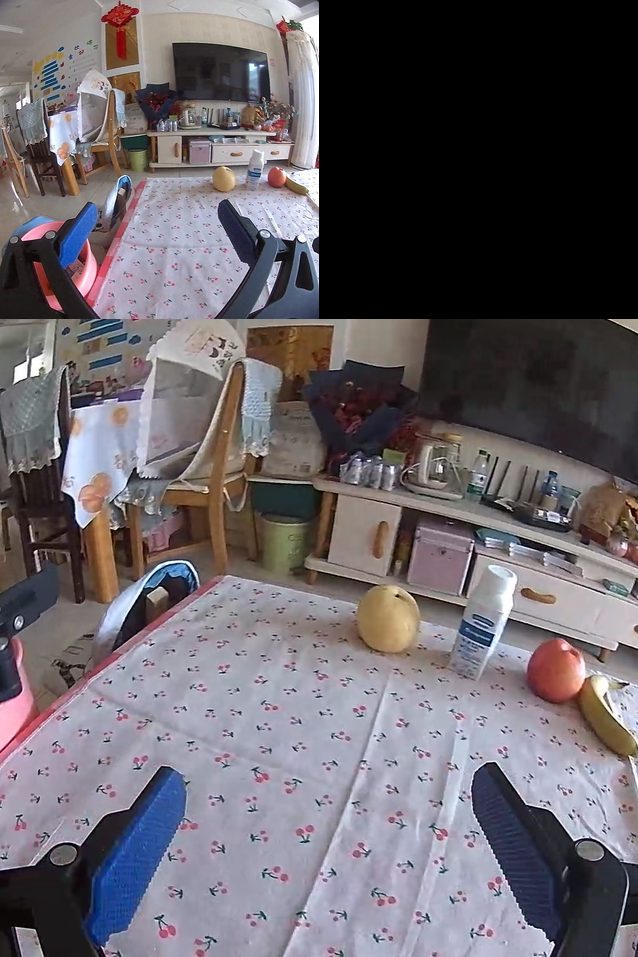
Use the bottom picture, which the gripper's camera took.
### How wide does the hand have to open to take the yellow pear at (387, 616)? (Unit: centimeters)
Approximately 7.7 centimeters.

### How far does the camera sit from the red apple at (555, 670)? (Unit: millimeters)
It's about 426 millimeters away.

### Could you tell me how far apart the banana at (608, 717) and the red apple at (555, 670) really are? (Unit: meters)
I get 0.089 meters.

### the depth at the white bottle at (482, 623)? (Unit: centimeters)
The camera is 42.8 centimeters from the white bottle at (482, 623).

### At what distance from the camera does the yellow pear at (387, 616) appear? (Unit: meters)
It's 0.460 meters away.

